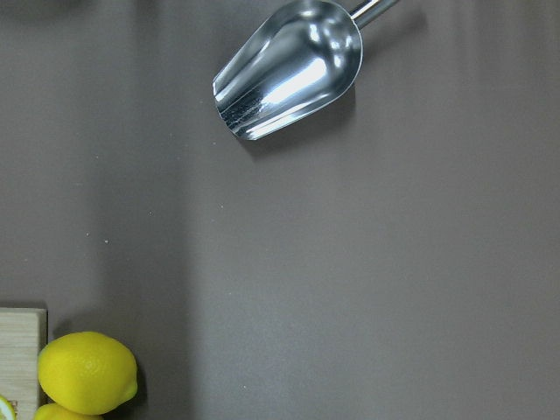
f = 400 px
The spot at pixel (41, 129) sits 16 in from the camera.
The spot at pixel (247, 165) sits 16 in from the camera.
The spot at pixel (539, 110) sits 16 in from the camera.
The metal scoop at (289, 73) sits 15 in from the camera.
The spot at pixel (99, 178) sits 16 in from the camera.
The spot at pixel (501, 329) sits 16 in from the camera.
